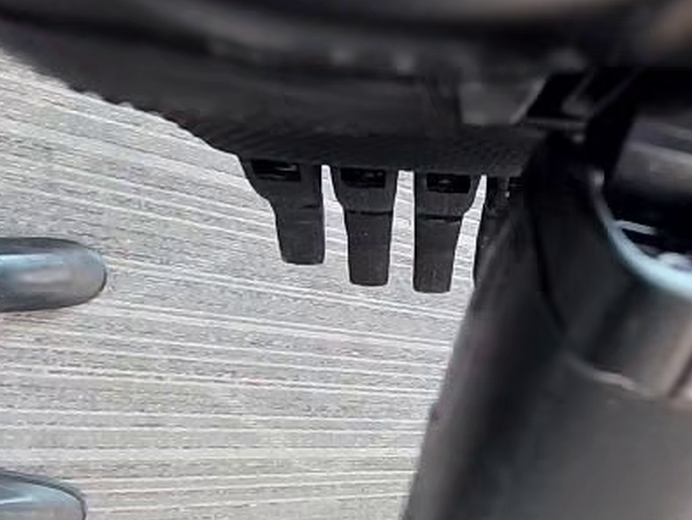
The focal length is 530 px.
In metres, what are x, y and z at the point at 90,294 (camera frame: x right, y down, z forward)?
(-0.250, 0.036, 0.595)

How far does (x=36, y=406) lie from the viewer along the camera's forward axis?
0.587 metres

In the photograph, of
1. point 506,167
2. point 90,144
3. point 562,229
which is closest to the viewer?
point 562,229

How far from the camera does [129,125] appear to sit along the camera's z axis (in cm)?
60.7

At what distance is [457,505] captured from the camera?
6.6 cm

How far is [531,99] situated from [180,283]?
0.599 metres

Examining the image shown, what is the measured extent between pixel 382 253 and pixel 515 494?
111 millimetres

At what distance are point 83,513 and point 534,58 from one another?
675mm

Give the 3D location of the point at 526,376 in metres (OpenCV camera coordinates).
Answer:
(0.020, 0.013, 0.056)

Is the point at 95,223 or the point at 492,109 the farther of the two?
the point at 95,223

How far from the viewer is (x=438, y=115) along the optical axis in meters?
0.066

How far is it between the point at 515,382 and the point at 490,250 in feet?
0.058

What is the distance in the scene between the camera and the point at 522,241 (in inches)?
2.31

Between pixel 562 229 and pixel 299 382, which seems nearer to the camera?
pixel 562 229

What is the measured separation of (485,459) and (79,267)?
594 millimetres

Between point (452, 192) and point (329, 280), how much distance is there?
0.557 m

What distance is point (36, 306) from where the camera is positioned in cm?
57.9

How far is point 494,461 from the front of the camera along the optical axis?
0.200 feet

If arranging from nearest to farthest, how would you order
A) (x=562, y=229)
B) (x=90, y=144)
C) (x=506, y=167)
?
(x=562, y=229), (x=506, y=167), (x=90, y=144)

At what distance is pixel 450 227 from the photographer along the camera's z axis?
5.38 inches

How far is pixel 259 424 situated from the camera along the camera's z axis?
642mm

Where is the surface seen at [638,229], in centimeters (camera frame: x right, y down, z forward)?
(3.3, -0.4, 5.6)
